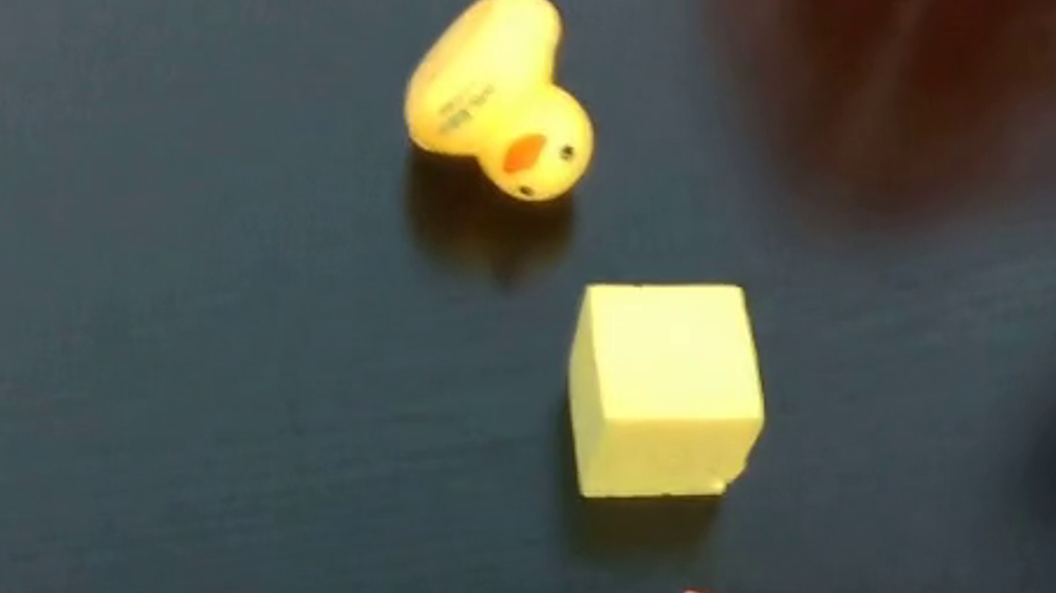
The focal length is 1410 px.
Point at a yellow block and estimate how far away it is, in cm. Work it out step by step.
Pixel: (667, 384)
Opposite edges: (667, 285), (667, 493)
Size in pixels = 493 − 285 = 208 px
Actual size ≈ 4.9 cm
Distance = focal length × actual size ÷ size in pixels = 1410 × 4.9 ÷ 208 = 33.2 cm
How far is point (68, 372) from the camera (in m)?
0.342
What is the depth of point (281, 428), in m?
0.339
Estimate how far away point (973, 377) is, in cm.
36.4
